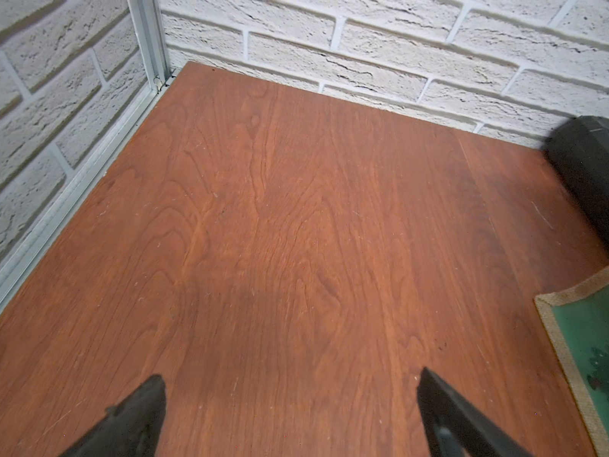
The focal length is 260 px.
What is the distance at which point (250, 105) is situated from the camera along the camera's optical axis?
41.9 centimetres

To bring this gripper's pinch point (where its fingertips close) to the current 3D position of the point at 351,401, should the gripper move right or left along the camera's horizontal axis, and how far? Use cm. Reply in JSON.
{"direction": "right", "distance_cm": 4.3}

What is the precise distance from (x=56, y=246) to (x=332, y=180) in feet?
1.026

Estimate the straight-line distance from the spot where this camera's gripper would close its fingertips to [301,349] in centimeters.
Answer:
14.6

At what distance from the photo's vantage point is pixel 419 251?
32.0 cm

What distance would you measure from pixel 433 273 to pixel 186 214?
0.293 metres

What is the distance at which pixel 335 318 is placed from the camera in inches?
9.96

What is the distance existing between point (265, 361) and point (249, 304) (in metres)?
0.050

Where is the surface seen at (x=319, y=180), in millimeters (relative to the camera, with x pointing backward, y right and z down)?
(-353, 20, -61)

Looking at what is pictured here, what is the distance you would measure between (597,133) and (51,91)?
0.769m

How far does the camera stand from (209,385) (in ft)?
0.662

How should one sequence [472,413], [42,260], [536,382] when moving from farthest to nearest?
[536,382], [42,260], [472,413]

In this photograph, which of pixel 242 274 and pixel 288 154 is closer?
pixel 242 274

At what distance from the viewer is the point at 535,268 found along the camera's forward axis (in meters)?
0.342

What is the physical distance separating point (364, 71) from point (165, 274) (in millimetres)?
443

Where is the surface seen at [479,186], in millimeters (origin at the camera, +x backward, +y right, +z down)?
(-418, 277, -62)

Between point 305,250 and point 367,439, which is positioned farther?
point 305,250

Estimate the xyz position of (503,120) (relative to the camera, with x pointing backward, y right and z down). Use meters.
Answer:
(-0.500, 0.373, -0.190)

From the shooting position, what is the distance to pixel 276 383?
0.698ft

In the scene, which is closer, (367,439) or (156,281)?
(367,439)

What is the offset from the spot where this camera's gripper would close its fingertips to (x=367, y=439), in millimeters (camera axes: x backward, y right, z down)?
(-111, 54, 107)

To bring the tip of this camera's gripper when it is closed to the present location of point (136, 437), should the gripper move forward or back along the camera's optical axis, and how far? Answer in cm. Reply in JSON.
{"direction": "back", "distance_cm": 2.1}

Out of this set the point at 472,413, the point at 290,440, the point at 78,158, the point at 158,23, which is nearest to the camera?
the point at 472,413

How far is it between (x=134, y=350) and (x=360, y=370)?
0.195 meters

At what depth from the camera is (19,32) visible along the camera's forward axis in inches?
8.88

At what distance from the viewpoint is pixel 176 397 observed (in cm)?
19.3

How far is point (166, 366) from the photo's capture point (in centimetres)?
20.3
